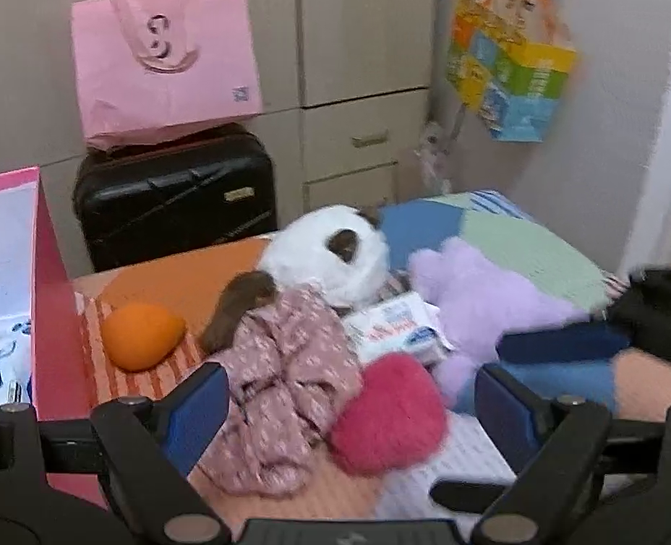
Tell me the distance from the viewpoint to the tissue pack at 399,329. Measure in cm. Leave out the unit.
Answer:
30.2
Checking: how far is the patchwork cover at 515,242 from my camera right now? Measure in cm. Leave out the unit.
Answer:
44.3
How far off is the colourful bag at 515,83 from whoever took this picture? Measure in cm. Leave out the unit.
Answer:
83.6
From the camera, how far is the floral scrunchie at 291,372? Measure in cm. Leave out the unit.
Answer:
26.9
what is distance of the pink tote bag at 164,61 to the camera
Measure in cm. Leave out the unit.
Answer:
83.6
